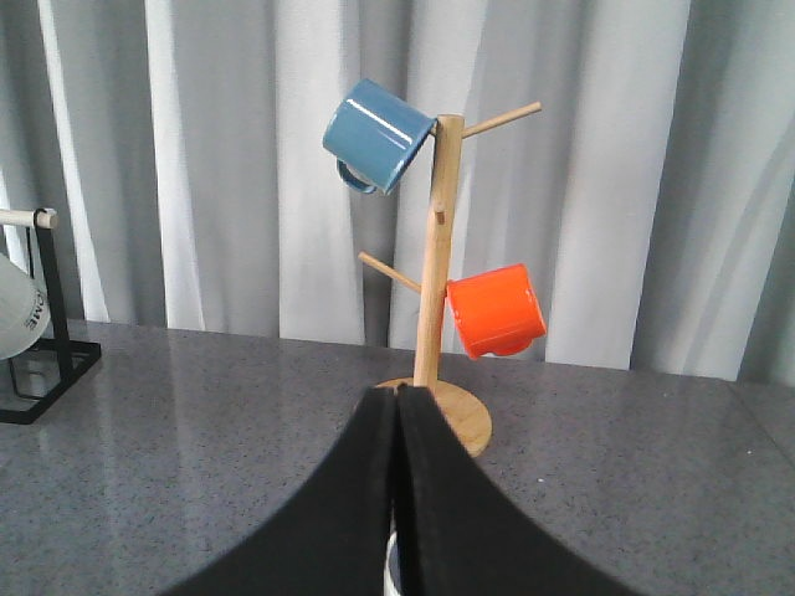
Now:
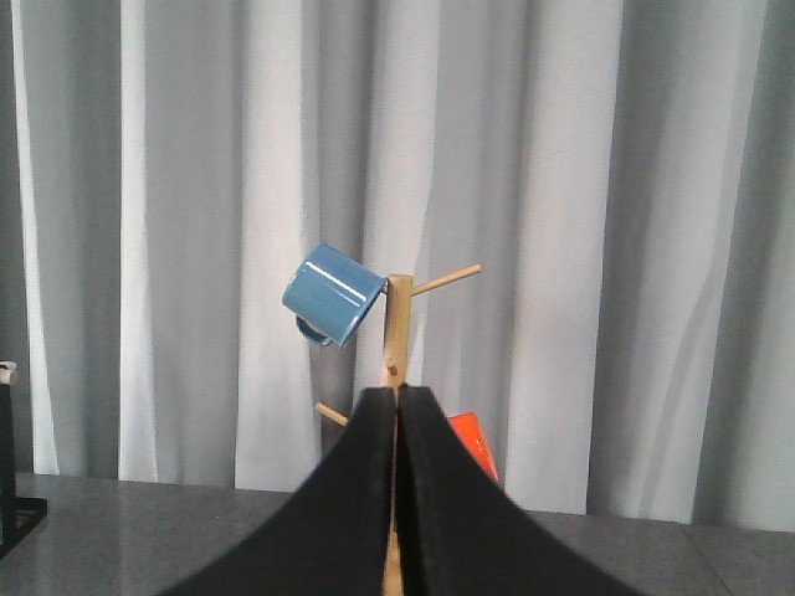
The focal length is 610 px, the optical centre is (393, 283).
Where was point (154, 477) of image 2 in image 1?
[201, 325]
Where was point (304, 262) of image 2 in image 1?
[345, 100]
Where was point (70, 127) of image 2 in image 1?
out of view
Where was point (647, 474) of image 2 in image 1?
[696, 332]
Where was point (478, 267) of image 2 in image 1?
[539, 105]
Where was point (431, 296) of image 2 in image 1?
[480, 145]
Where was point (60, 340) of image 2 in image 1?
[98, 189]
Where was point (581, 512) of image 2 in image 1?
[625, 367]
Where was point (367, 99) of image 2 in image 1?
out of view
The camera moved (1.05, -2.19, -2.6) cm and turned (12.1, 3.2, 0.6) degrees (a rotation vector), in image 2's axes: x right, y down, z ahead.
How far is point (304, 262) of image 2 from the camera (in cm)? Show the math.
Same point in image 1: (345, 100)
Lens distortion: small
Without the rotation = (345, 100) rotated by (-12.1, -3.2, -0.6) degrees = (312, 234)
Shift in y = 234 − 262 = -28 px
Pixels from centre = 234 − 283 = -49 px
Depth = (focal length × move down − pixels from centre × move ahead) ÷ shift = (610 × (-2.19) − (-49) × (-2.6)) ÷ (-28) = (-1335.9 − 127.4) ÷ (-28) = -1463.3 ÷ (-28) = 52.3 cm
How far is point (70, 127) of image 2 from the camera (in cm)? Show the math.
Same point in image 1: out of view, so can't triangulate
Depth ≈ 66.6 cm
